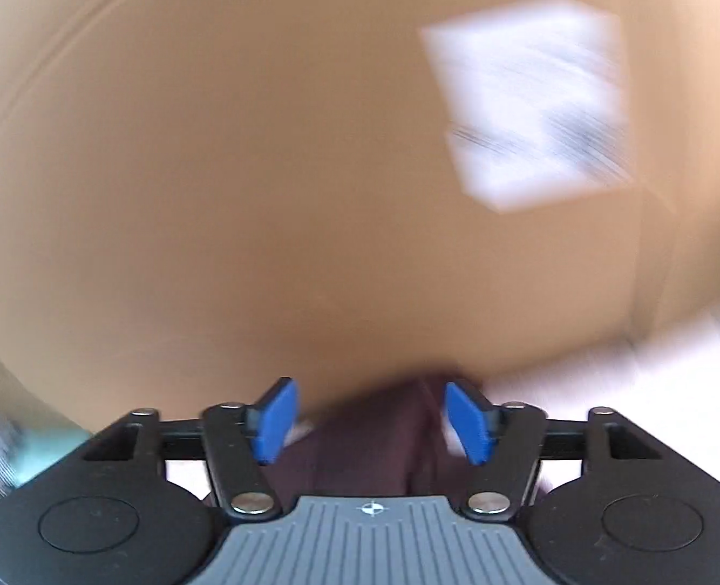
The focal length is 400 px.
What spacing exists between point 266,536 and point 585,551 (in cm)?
4.6

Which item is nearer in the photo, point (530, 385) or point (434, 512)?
point (434, 512)

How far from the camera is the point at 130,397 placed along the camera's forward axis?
0.943ft

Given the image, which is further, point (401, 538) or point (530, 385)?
point (530, 385)

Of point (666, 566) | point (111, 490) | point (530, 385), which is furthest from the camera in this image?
point (530, 385)

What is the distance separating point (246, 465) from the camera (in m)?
0.068

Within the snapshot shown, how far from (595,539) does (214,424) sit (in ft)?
0.257

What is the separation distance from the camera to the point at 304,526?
5.2 cm

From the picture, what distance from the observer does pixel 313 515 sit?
54 millimetres

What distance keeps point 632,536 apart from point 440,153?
15.9cm

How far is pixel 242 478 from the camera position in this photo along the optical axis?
64mm

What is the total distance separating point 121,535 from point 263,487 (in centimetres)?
2.6

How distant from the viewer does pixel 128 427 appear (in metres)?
0.079

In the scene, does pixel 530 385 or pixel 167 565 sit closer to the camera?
pixel 167 565

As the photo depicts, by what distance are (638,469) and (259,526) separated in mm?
67

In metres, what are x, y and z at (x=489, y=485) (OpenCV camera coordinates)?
(0.022, 0.033, 0.060)

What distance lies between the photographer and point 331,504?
57 millimetres

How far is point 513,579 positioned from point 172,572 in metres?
0.045

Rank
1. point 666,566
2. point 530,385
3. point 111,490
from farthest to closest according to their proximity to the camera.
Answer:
point 530,385
point 111,490
point 666,566

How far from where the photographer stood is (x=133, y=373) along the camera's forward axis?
0.268 meters

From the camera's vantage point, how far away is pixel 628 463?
0.191ft

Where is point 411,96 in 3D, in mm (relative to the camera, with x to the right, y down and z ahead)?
(21, -81, 152)

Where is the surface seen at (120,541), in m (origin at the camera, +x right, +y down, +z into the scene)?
(-0.036, 0.036, 0.043)
